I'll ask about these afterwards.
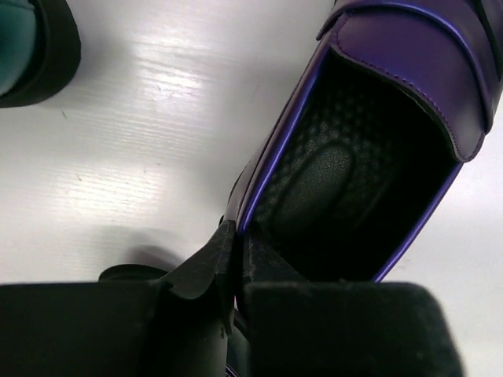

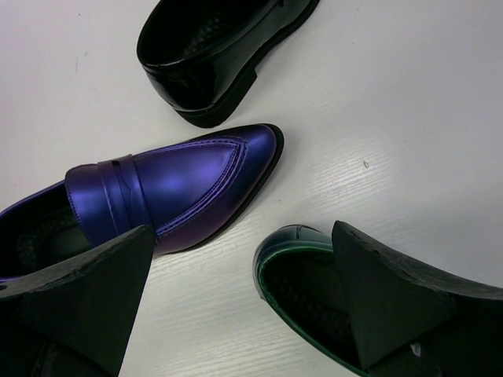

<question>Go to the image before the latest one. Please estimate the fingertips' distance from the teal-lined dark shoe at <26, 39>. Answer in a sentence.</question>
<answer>The Euclidean distance from the gripper fingertips to the teal-lined dark shoe at <26, 39> is 12.3cm.</answer>
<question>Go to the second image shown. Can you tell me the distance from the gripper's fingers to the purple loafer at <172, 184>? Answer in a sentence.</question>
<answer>The distance separating the purple loafer at <172, 184> from the fingertips is 14.1cm.</answer>
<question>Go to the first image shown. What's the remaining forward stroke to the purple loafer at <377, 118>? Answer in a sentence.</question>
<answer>Ignoring sideways offset, the purple loafer at <377, 118> is ahead of the fingertips along the tool axis by 6.7cm.</answer>
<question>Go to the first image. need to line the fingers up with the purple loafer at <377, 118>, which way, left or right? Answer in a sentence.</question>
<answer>Measured against the claw, the purple loafer at <377, 118> lies right.</answer>
